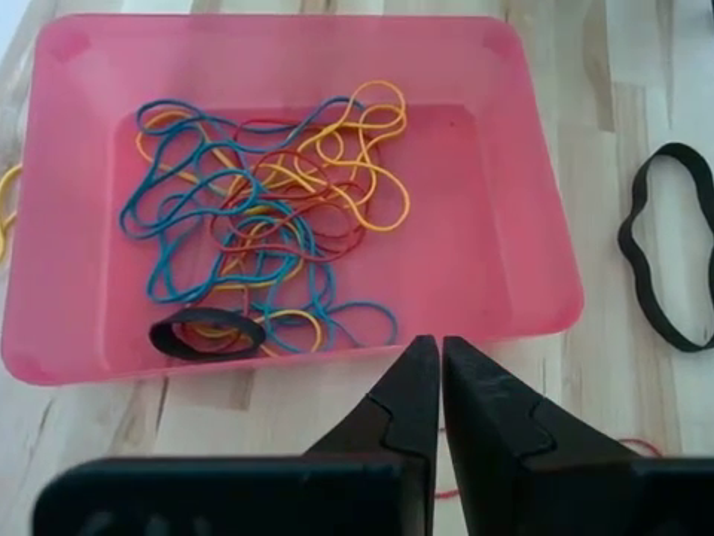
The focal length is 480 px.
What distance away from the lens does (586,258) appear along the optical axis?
302 mm

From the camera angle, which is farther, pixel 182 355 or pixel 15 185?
pixel 15 185

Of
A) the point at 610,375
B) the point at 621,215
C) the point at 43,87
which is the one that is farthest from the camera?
the point at 621,215

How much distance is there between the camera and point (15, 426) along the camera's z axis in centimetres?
25.5

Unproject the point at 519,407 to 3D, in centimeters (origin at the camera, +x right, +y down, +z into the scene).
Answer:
(2.4, 2.1, 6.9)

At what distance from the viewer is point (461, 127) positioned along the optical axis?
0.326 metres

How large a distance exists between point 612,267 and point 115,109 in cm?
33.1

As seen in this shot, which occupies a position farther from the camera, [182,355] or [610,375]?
[610,375]

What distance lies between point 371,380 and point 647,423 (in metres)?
0.167

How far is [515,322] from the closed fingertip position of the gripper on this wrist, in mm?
193

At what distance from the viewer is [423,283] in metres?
0.290

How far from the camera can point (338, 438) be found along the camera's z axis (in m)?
0.063

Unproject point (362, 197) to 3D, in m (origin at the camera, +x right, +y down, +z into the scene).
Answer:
(0.004, -0.044, 0.303)

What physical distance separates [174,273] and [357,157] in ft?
0.428

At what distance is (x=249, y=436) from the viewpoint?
25.9 centimetres

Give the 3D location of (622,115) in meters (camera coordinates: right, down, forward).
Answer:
(0.196, -0.113, 0.339)

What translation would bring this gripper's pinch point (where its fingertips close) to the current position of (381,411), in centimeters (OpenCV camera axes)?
(-1.6, 0.1, -3.9)

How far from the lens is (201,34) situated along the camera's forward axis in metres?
0.270

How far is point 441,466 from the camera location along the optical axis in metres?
0.258

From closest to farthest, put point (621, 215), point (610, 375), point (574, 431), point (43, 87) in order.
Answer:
point (574, 431), point (43, 87), point (610, 375), point (621, 215)

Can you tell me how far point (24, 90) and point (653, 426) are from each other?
43.6 cm

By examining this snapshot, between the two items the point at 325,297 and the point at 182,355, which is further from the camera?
the point at 325,297

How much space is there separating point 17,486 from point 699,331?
39.4cm

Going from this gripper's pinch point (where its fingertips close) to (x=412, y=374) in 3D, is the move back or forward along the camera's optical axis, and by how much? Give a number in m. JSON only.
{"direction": "back", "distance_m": 0.025}

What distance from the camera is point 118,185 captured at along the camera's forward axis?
30.0cm

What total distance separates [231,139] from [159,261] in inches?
3.43

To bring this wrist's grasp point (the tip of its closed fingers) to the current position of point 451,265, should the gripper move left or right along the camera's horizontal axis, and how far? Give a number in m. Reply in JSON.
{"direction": "right", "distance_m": 0.039}
